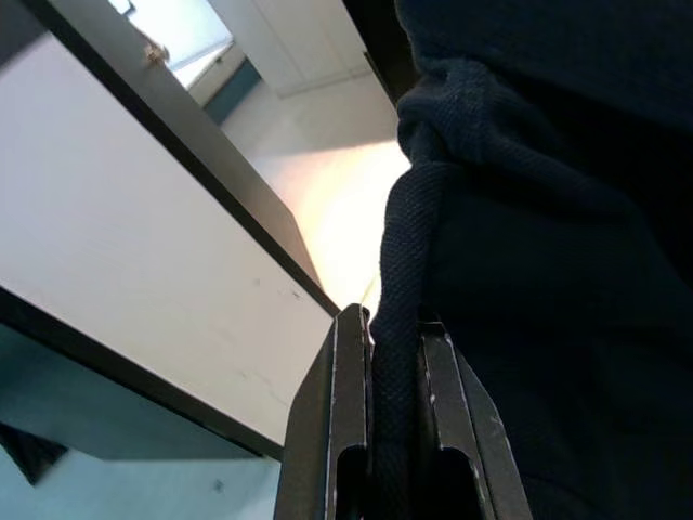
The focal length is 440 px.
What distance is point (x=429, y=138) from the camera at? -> 0.098 m.
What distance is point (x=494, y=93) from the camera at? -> 0.094 m.
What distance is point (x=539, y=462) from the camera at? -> 0.098 m.
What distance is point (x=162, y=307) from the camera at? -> 0.740 m.
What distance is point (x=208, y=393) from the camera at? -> 0.787 m.
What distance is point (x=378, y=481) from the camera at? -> 0.067 m.
